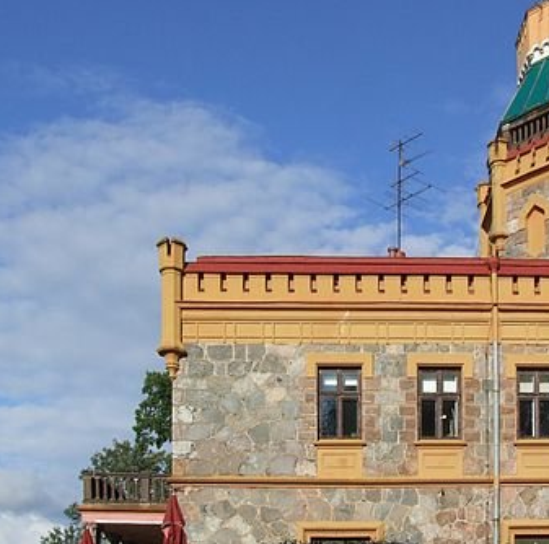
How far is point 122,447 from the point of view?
200ft

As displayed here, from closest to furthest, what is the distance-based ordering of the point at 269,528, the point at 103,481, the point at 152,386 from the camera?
the point at 269,528, the point at 103,481, the point at 152,386

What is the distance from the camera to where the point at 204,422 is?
79.2 ft

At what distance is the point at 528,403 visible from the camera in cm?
2433

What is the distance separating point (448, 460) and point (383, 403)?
1.67m

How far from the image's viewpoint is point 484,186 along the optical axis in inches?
1627

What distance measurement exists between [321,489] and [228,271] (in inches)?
181

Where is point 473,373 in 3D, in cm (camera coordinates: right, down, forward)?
(389, 200, 2430)

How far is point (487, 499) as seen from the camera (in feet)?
78.0

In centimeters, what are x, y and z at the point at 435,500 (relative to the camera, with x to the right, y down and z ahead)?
(309, 439, 2377)

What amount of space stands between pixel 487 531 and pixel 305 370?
4.67 meters

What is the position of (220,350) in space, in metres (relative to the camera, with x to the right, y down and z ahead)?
(-1.04, 1.54, 24.39)

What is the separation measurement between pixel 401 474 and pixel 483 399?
7.16 ft

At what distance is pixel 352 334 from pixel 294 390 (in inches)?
62.1

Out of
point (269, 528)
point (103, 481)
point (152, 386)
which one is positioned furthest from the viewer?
point (152, 386)

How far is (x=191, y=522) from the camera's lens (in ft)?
77.8

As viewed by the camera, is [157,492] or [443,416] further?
[157,492]

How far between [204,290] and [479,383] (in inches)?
224

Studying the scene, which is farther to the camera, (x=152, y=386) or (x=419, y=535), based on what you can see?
(x=152, y=386)

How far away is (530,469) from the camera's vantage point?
78.3ft

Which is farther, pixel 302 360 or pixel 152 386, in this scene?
pixel 152 386

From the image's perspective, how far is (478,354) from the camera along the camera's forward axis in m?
24.4

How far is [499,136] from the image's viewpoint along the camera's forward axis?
40542 mm
